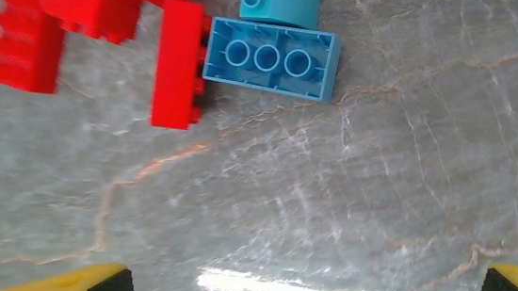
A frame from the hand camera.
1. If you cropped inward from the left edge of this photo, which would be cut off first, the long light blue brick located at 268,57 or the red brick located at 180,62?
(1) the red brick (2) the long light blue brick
(1) the red brick
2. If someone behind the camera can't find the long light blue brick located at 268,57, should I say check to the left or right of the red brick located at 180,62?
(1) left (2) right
(2) right
